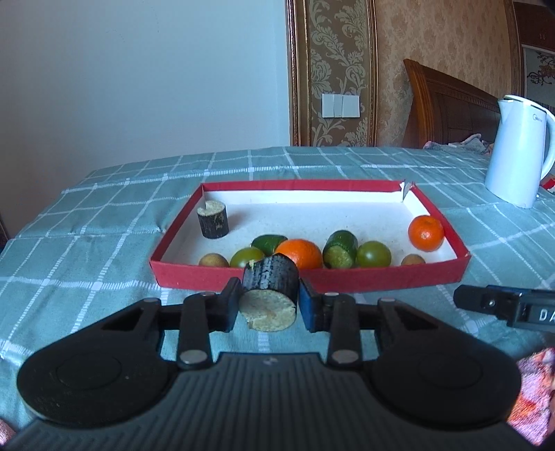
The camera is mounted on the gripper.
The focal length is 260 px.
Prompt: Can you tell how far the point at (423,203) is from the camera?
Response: That's 0.318 meters.

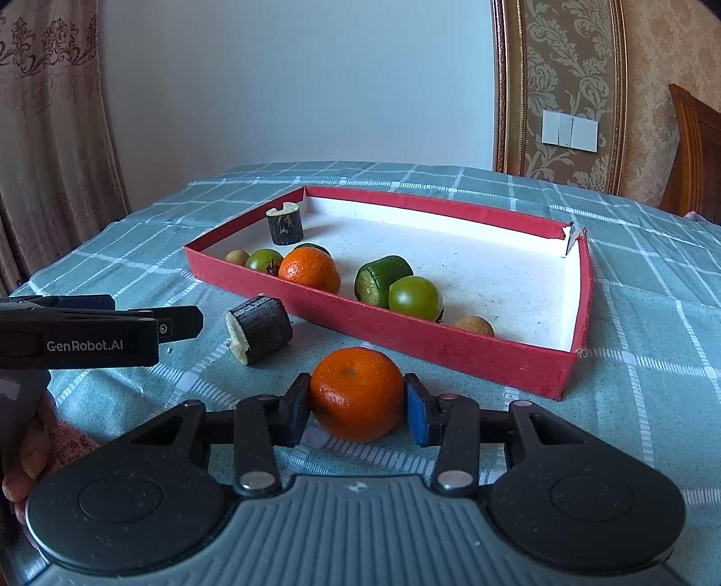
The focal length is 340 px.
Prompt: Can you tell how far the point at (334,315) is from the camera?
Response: That's 0.207 meters.

